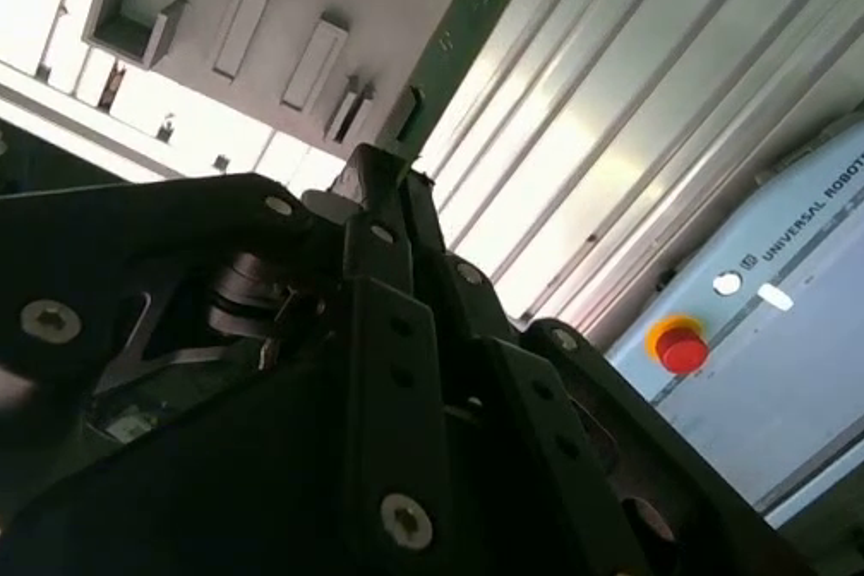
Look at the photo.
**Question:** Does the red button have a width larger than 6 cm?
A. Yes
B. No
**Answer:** B.

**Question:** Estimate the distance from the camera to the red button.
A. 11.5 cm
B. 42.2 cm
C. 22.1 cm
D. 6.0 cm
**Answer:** B.

